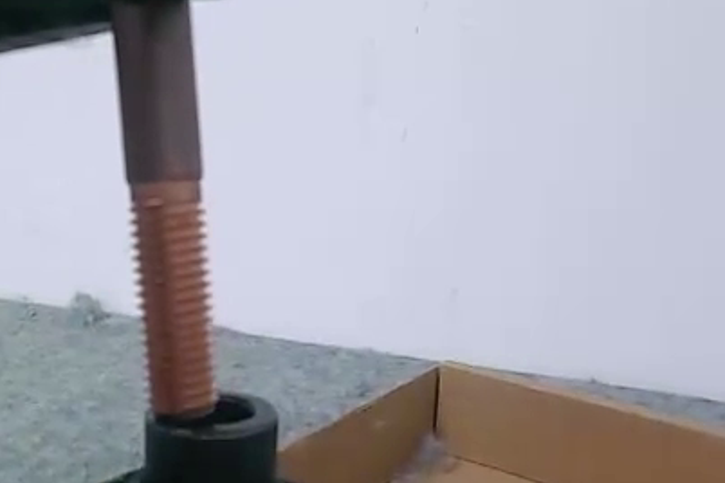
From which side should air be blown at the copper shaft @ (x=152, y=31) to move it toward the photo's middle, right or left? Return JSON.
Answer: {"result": "left"}
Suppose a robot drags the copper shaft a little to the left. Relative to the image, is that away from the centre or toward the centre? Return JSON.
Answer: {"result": "away from the centre"}
